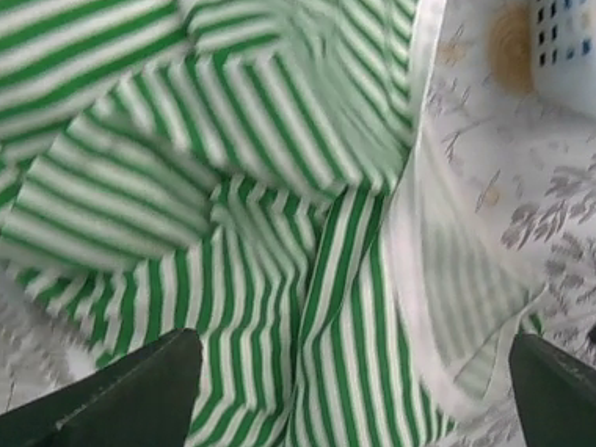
Operator: Estimate the true distance between the spot at <508, 305> and the spot at <436, 392>. Use inches. Roughly is fine.
Robot: 4
Operator: Estimate the true distance between the spot at <566, 396> and the spot at <182, 284>. Use inches. Roughly is fine.
Robot: 6
Operator: Estimate the true distance between the spot at <33, 104> and the spot at <210, 170>. Use inches. Roughly is fine.
Robot: 2
Operator: what depth is the spot at <566, 396> at
Use inches. Roughly is fine.
Robot: 4
Operator: The spot at <210, 170> further away than the spot at <477, 52>? Answer yes or no.
Robot: No.
Operator: What depth does the camera see the spot at <33, 104> at (inches)? Roughly is fine.
Robot: 8
Operator: what's the gap in depth from the spot at <182, 284> to the spot at <508, 305>
Use inches. Roughly is fine.
Robot: 4
